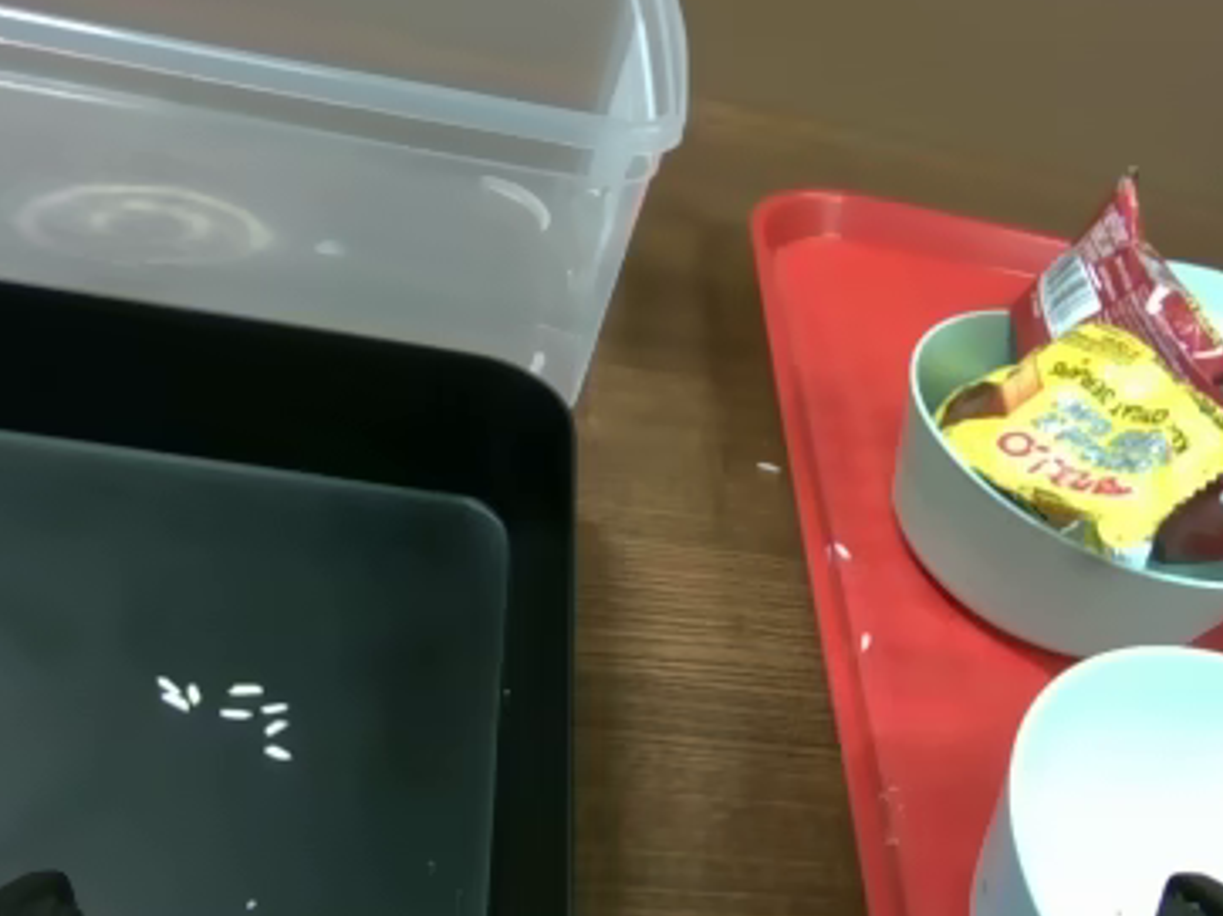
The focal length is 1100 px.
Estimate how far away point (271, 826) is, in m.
0.217
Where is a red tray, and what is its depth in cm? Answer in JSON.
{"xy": [876, 268], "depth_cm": 44.6}
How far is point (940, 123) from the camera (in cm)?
56.4
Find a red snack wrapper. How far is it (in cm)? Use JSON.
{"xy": [1109, 282], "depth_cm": 31.0}
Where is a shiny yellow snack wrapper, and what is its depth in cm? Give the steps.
Position in the image: (1086, 427)
Endpoints: (1013, 367), (1179, 506)
Size in pixels = √((1179 − 1013)² + (506 − 367)²) = 217 px
True size ≈ 5.5 cm
Distance from the camera = focal length × true size / size in pixels = 1100 × 5.5 / 217 = 27.9 cm
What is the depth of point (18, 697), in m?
0.225
